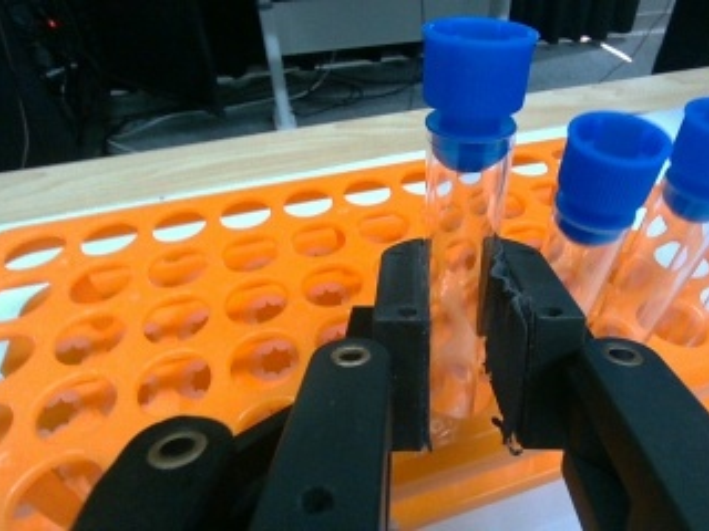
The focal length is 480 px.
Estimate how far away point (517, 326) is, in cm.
7.6
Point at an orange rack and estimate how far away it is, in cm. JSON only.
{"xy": [136, 315], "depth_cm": 13.8}
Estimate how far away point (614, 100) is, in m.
0.409
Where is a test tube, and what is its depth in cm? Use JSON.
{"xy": [617, 153], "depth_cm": 8.0}
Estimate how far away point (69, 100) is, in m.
1.338
